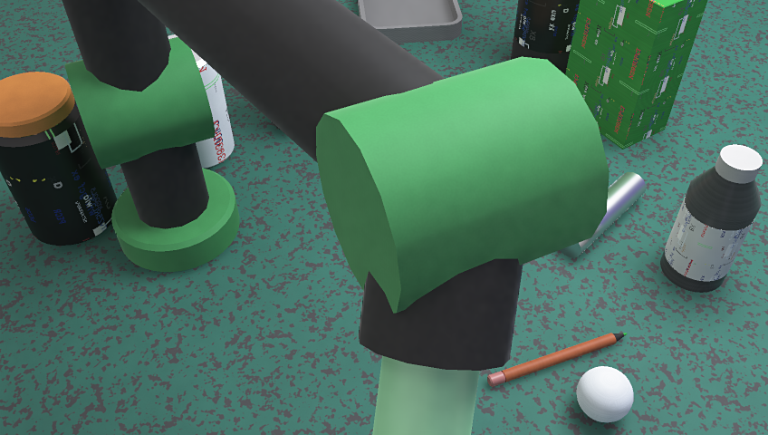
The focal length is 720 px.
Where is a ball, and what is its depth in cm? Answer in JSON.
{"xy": [605, 394], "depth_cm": 50.8}
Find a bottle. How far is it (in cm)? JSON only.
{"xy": [714, 221], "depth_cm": 56.1}
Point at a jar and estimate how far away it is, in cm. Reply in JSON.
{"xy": [52, 160], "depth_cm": 59.3}
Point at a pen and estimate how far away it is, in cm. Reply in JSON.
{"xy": [553, 359], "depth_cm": 56.1}
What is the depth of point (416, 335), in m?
0.28
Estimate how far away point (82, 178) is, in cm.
62.3
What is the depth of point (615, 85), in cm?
72.3
